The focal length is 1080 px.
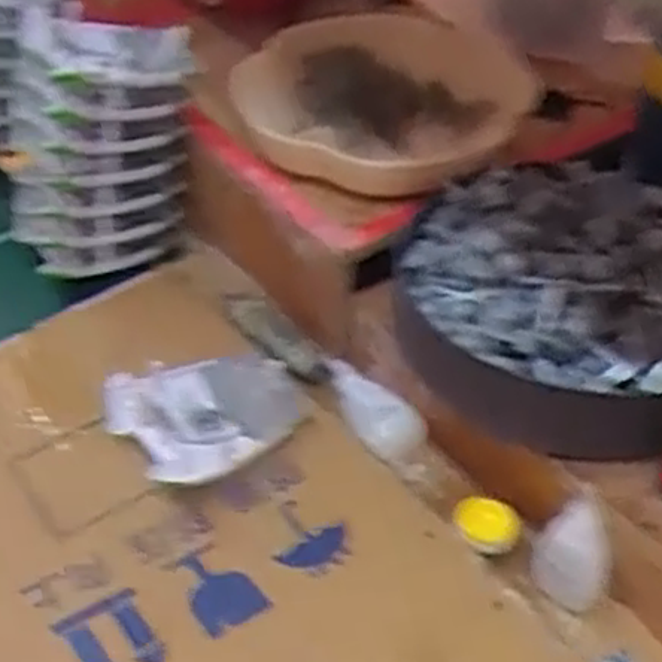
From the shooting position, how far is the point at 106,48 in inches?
27.64

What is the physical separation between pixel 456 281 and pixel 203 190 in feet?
0.75

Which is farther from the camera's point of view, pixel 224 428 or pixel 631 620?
pixel 224 428

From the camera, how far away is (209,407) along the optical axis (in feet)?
2.17

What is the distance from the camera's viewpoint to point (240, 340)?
722 mm

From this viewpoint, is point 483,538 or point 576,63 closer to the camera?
point 483,538

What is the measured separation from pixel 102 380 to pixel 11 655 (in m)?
0.19

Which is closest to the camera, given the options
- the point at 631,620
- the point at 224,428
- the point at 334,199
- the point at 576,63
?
the point at 631,620

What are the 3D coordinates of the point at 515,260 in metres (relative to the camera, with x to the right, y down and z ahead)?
(0.105, -0.040, 0.630)

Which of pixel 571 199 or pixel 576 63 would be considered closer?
pixel 571 199

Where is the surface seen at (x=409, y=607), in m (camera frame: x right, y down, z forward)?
(0.042, 0.148, 0.572)

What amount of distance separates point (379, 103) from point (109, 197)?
0.651ft

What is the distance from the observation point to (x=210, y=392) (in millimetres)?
669

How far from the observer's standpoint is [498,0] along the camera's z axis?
0.85m

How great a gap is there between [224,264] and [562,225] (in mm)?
255

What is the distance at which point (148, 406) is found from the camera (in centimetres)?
65.8

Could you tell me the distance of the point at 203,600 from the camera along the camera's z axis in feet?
1.87

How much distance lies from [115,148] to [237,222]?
9.8 cm

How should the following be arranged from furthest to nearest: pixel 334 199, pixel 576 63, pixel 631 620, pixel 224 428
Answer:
1. pixel 576 63
2. pixel 334 199
3. pixel 224 428
4. pixel 631 620

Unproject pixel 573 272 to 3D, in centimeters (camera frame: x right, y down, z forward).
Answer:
(13.6, -3.2, 62.1)

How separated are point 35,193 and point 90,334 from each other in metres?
0.11

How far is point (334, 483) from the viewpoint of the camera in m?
0.63

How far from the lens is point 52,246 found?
749 mm
